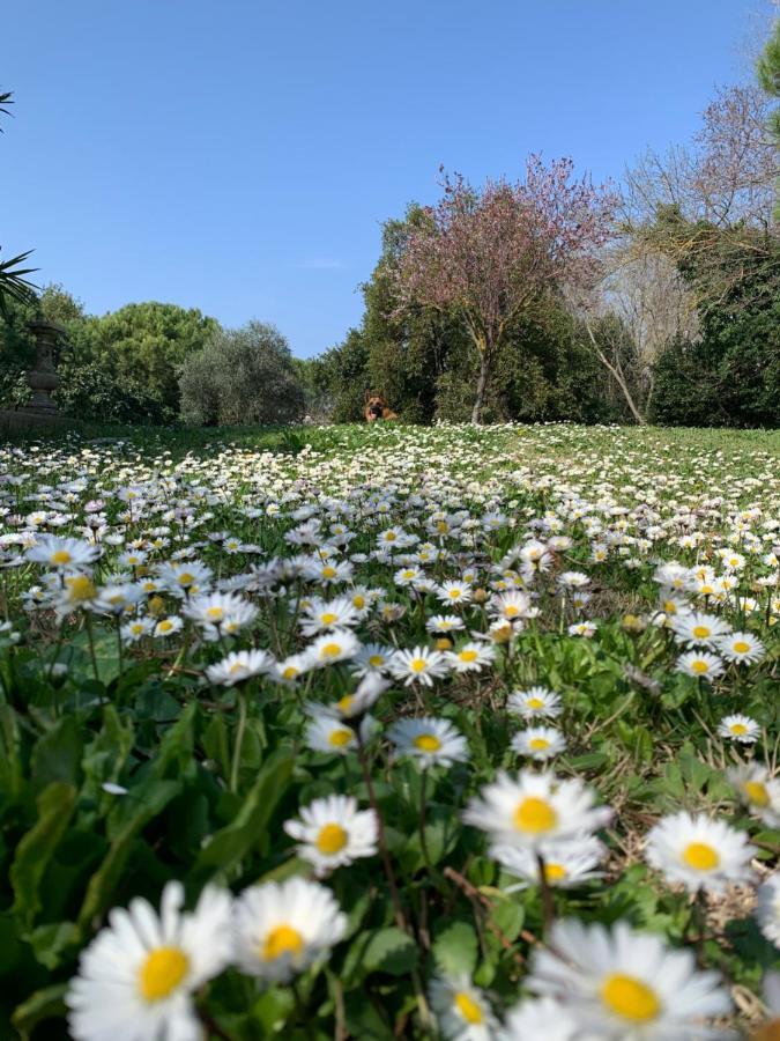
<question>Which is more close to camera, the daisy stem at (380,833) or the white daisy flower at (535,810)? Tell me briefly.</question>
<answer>I'd say the white daisy flower.</answer>
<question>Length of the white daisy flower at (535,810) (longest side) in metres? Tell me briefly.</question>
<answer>Roughly 0.02 meters.</answer>
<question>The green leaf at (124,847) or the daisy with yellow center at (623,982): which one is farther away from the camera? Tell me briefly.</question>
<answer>The green leaf, I'd say.</answer>
